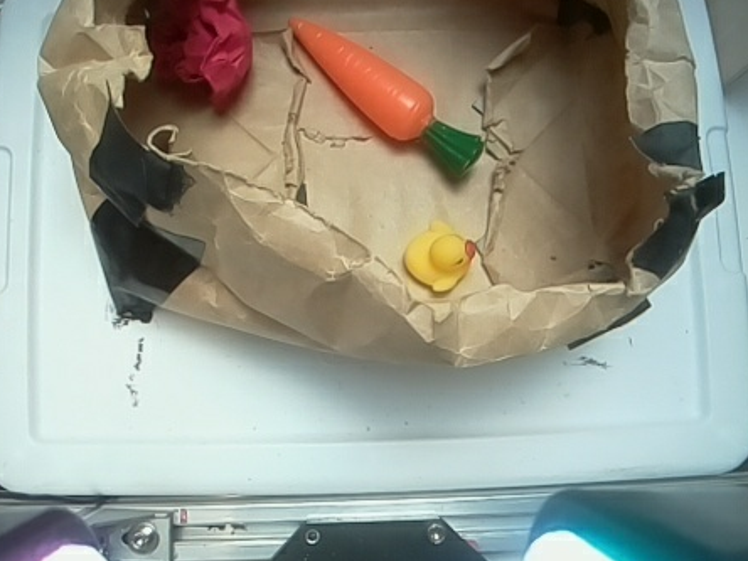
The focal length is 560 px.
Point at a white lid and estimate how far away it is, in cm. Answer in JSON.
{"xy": [292, 415], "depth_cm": 29.1}
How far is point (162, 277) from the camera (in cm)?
24.9
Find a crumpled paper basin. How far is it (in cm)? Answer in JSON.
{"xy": [344, 297], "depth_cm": 18.5}
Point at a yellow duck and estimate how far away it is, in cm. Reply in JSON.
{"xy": [435, 258], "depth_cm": 28.2}
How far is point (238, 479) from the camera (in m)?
0.288
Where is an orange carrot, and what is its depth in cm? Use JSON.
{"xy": [369, 83], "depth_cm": 28.7}
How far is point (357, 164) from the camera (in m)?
0.304
